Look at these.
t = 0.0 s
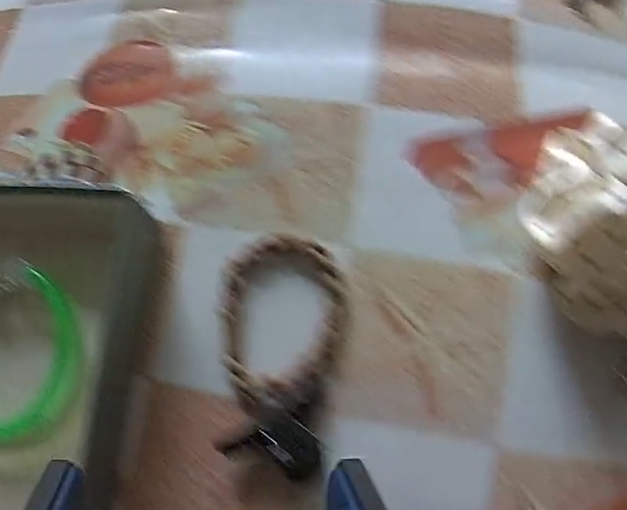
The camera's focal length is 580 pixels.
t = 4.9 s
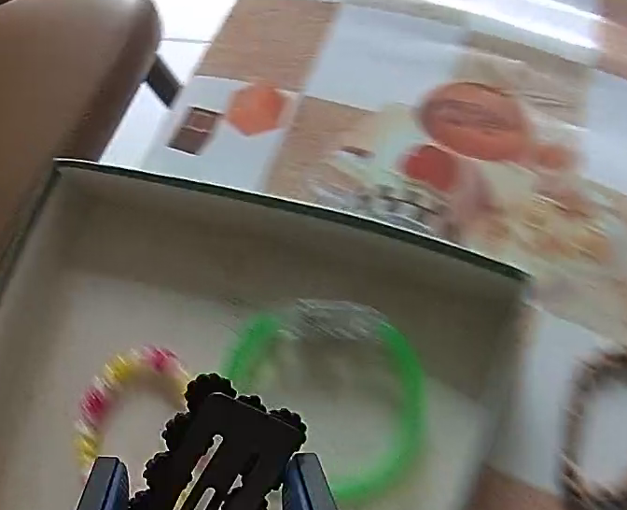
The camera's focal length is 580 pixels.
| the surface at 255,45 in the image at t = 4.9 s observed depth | 29.3 cm |
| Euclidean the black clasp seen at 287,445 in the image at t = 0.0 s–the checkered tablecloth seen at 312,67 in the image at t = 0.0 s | 16.1 cm |
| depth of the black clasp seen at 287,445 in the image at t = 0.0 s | 18.5 cm |
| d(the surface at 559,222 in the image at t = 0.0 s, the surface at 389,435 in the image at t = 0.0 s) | 9.6 cm |
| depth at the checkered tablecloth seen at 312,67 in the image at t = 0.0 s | 25.0 cm |
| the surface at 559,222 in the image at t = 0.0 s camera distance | 18.8 cm |
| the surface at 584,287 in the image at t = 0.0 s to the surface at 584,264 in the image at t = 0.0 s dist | 0.9 cm |
